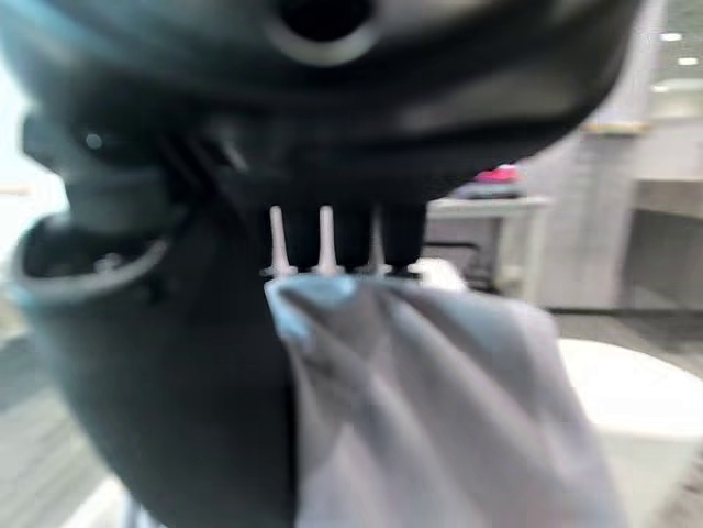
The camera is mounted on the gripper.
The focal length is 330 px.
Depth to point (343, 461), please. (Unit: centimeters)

7.2 centimeters

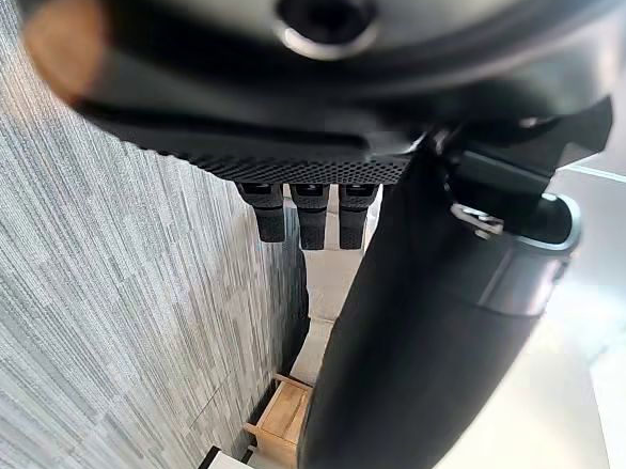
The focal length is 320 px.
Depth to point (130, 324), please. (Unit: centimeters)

107.5 centimeters

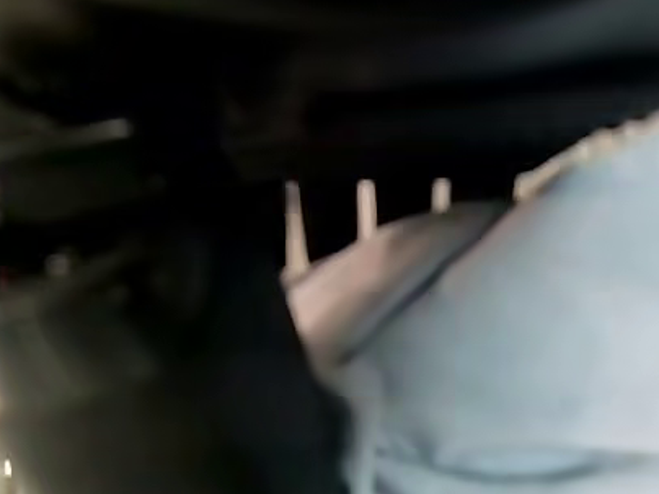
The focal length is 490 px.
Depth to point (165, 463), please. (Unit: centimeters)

6.3 centimeters

